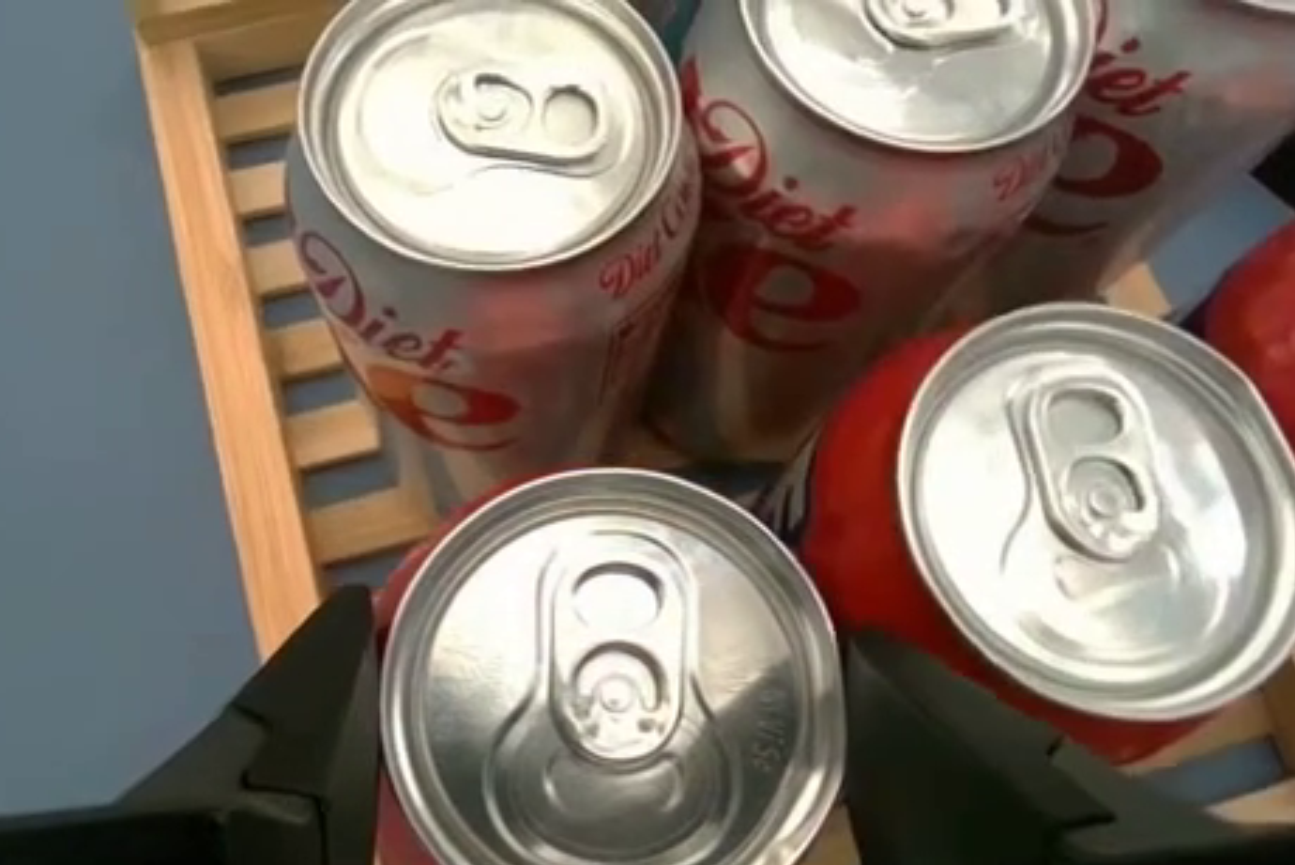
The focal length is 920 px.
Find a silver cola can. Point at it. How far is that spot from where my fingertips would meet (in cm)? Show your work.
Where the fingertips would meet: pixel (649, 670), depth: about 10.9 cm
Silver cola can: pixel (494, 164), depth: about 12.9 cm
Ahead = object depth - fingertip depth = 12.9 - 10.9 = 2.0 cm
Right of the fingertips: about -2.0 cm
Down from the fingertips: about -6.8 cm
Total distance = sqrt(ahead^2 + right^2 + down^2) = sqrt(2.0^2 + (-2.0)^2 + (-6.8)^2) = 7.4 cm
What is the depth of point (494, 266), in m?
0.123
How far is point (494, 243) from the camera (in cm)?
12.5
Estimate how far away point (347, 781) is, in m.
0.064
